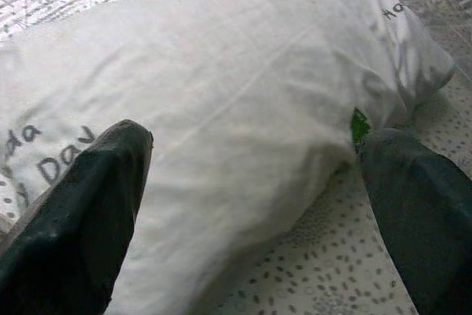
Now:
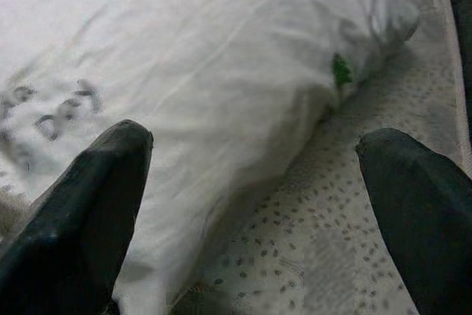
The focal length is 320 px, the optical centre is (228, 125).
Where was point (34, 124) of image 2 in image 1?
[37, 165]
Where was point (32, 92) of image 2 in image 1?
[39, 132]
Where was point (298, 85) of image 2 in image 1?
[310, 143]
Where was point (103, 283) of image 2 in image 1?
on the gripper
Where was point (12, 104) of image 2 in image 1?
[19, 142]
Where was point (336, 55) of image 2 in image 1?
[356, 110]
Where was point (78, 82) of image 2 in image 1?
[82, 128]
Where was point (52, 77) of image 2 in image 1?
[59, 120]
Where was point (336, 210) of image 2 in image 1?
[345, 272]
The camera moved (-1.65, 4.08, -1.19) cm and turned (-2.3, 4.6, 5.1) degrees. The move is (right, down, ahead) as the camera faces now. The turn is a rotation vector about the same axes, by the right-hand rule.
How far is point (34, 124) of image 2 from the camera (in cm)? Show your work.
In image 1: (37, 165)
Lens distortion: small
With the camera's turn undone = (37, 165) rotated by (2.3, -4.6, -5.1) degrees = (6, 173)
Parallax in y = 173 - 124 = 49 px
Pixels from centre = 173 - 125 = 48 px
Depth = (focal length × move down - pixels from centre × move ahead) / parallax = (320 × 4.08 - 48 × (-1.19)) / 49 = (1305.6 - (-57.12)) / 49 = 1362.72 / 49 = 27.8 cm
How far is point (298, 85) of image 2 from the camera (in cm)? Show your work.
In image 1: (310, 143)
Lens distortion: small
With the camera's turn undone = (310, 143) rotated by (2.3, -4.6, -5.1) degrees = (284, 124)
Parallax in y = 124 - 85 = 39 px
Pixels from centre = 124 - 125 = -1 px
Depth = (focal length × move down - pixels from centre × move ahead) / parallax = (320 × 4.08 - (-1) × (-1.19)) / 39 = (1305.6 - 1.19) / 39 = 1304.41 / 39 = 33.4 cm
